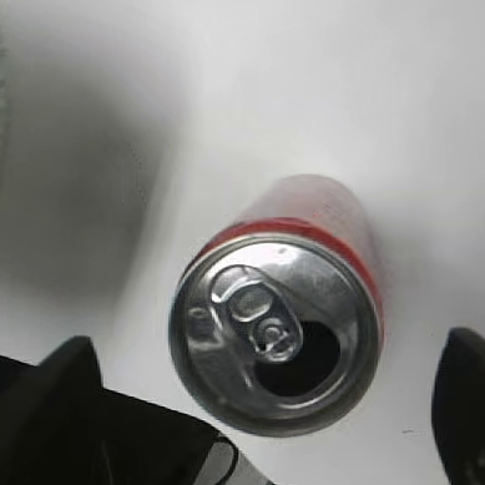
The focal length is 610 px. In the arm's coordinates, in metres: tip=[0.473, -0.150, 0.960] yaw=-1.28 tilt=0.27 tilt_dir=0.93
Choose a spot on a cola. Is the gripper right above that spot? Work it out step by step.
Cola: at (279, 328)
Spot straight below the gripper: (287, 330)
Offset right in the image ~ -0.002 m
Offset up in the image ~ 0.000 m
Image right, in the arm's axes = (cos(yaw), sin(yaw)) = (cos(-1.28), sin(-1.28)) = (0.287, -0.958)
Image up, in the arm's axes = (-sin(yaw), cos(yaw)) = (0.958, 0.287)
Move = offset right * image right + offset up * image up = -0.002 * (0.287, -0.958) + 0.000 * (0.958, 0.287) = (-0.001, 0.002) m
New position = tip + move = (0.473, -0.150) + (-0.001, 0.002) = (0.472, -0.148) m
Length of the move = sqrt((-0.001)**2 + 0.002**2) = 0.002 m
Lined up (within 0.02 m)? 0.002 < 0.02, so yes
